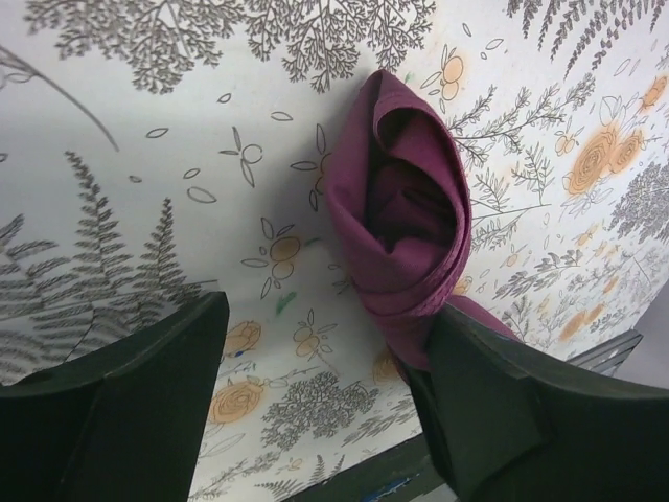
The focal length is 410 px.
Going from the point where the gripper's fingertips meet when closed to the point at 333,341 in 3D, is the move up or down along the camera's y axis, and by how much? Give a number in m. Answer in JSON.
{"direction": "down", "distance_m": 0.026}

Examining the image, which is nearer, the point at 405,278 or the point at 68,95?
the point at 68,95

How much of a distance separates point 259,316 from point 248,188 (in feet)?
0.191

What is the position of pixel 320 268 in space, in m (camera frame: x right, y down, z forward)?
(-0.003, 0.006, 0.174)

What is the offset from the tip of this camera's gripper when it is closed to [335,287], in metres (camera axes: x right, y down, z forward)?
(0.005, -0.003, 0.036)

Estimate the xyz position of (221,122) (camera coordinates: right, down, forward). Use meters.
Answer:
(-0.031, -0.039, 0.121)

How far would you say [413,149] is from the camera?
12.2 cm

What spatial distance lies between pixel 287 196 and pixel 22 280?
0.275 feet

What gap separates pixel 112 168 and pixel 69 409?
72mm

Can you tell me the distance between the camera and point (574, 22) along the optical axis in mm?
179

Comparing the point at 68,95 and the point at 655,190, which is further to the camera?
the point at 655,190

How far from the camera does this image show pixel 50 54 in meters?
0.092

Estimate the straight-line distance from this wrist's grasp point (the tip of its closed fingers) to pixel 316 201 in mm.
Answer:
38

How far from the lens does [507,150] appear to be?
7.91 inches

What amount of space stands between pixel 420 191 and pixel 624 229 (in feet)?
1.025

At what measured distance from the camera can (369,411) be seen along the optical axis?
0.268 meters

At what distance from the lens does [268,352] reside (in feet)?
0.607

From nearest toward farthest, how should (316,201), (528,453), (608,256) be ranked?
(528,453) < (316,201) < (608,256)

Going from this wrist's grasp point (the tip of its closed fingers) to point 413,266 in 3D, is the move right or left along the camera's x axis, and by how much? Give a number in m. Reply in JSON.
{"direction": "right", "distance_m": 0.028}

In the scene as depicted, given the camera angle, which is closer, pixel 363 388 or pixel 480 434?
pixel 480 434

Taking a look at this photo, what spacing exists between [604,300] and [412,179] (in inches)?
15.84

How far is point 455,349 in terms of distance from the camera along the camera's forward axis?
0.112m

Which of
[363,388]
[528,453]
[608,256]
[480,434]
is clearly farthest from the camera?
[608,256]

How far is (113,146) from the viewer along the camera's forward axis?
109 millimetres

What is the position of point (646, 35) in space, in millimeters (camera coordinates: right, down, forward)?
(168, -115, 213)

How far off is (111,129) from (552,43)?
182 mm

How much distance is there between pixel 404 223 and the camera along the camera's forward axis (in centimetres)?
13.3
